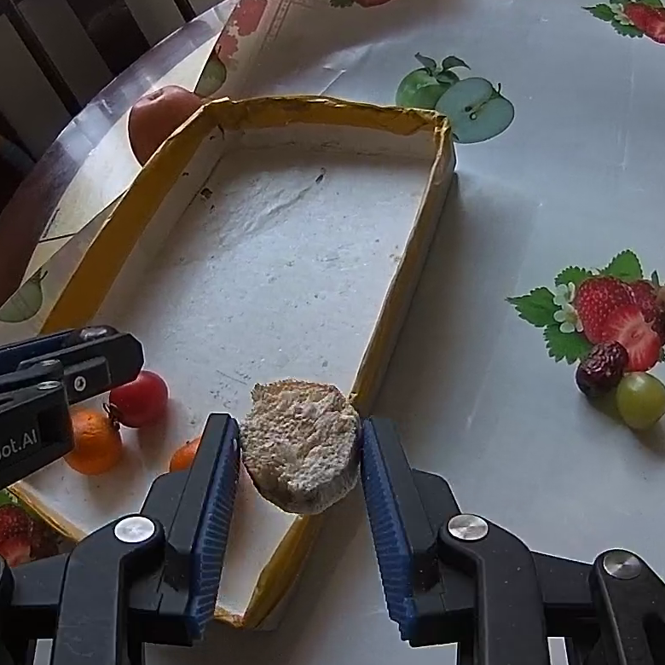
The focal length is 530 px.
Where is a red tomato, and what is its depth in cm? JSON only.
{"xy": [142, 401], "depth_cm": 26.2}
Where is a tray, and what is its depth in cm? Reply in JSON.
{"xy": [265, 248], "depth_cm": 32.8}
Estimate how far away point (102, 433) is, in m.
0.255
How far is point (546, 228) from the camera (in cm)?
27.5
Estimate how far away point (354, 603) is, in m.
0.193
